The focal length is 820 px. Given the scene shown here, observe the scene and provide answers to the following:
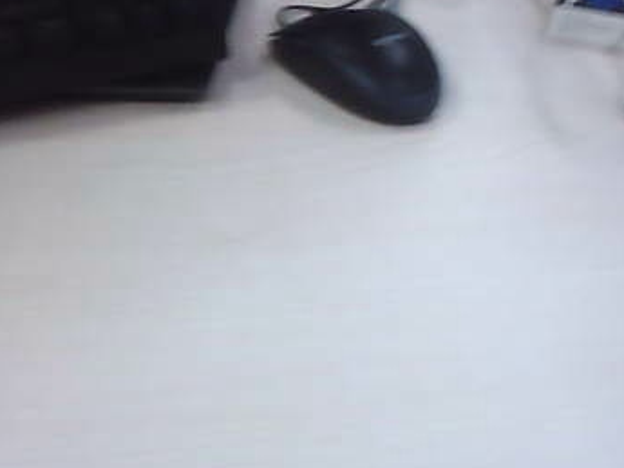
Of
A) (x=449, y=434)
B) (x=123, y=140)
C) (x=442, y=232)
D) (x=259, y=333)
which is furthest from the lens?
(x=123, y=140)

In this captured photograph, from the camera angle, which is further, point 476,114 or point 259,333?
point 476,114

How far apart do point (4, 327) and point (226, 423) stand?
0.092 meters

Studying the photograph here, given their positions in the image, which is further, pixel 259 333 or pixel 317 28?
pixel 317 28

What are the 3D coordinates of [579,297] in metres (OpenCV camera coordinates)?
(0.102, 0.024, 0.308)

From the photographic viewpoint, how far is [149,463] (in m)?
0.253

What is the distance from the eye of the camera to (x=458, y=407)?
267 mm

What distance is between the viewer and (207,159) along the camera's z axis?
38.1 cm

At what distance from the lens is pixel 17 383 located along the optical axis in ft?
0.911

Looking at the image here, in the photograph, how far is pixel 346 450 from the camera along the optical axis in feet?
0.837

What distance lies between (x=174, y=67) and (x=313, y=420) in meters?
0.224

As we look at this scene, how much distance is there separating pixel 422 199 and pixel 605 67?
6.85 inches

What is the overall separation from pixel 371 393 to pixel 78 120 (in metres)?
0.218

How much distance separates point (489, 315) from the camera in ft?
0.987

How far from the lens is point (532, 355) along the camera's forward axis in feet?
0.936

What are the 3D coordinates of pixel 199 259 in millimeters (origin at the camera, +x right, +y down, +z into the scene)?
(-44, 10, 326)

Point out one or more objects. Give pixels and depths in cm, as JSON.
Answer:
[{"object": "bare table", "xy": [308, 362], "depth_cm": 28.3}, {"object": "mouse", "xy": [360, 62], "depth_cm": 40.5}]

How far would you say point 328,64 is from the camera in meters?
0.410
